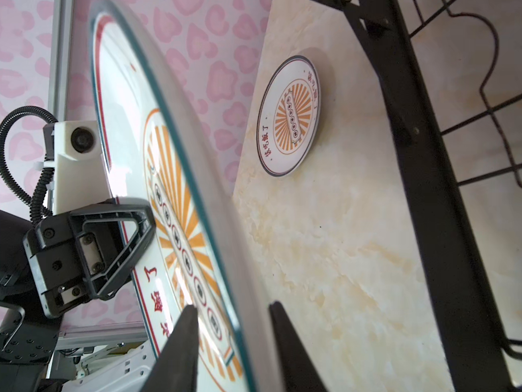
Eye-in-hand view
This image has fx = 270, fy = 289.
Input: Give the lateral move that would center the gripper on the rack at pixel (476,341). In inches, please.
Output: right by 5.5
Input: What forward advance puts the fingertips level with the rack at pixel (476,341), in inches? Leave out the unit.
Output: 1.3
Input: How much higher or lower than the tool line is the rack at pixel (476,341), as seen by the wrist camera, in inches?
Output: down by 2.5
